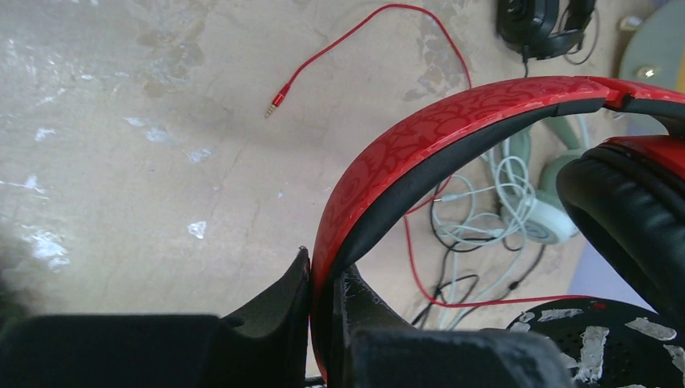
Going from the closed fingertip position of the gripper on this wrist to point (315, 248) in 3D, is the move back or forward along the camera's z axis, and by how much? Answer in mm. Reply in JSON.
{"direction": "back", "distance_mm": 28}

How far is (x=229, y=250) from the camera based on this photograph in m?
0.345

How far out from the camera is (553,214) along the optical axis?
0.469m

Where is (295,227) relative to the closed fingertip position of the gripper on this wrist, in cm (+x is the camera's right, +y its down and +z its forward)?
(-4.9, 0.8, 22.9)

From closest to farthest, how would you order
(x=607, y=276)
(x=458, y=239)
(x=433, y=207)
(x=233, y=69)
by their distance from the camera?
(x=233, y=69) → (x=433, y=207) → (x=458, y=239) → (x=607, y=276)

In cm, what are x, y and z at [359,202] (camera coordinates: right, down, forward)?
(0.4, 0.2, 10.6)

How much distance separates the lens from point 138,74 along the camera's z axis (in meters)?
0.272

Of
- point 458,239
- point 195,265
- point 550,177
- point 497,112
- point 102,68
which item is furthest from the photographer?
point 550,177

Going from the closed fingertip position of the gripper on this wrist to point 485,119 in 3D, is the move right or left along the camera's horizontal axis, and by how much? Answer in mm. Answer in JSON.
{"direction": "right", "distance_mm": 46}

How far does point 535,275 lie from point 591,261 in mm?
196

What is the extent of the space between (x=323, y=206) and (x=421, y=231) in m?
0.159

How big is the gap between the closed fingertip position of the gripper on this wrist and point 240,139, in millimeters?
214

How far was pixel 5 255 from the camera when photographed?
0.846ft

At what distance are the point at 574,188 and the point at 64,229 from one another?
0.345 metres

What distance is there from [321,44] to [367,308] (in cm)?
31.2

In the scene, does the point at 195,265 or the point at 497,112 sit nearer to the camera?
the point at 497,112

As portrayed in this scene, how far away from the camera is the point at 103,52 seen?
258mm

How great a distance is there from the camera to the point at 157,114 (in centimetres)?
28.6

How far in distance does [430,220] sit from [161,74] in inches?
14.05

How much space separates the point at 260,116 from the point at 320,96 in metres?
0.066

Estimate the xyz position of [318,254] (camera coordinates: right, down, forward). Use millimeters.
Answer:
(-10, 19, 116)

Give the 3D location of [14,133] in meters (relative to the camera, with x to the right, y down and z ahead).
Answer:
(-0.237, -0.045, 0.244)

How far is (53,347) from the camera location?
0.107 ft

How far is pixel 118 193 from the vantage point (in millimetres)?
285

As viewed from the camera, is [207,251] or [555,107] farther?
[207,251]

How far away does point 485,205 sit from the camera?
1.744 ft

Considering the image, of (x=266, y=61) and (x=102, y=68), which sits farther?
(x=266, y=61)
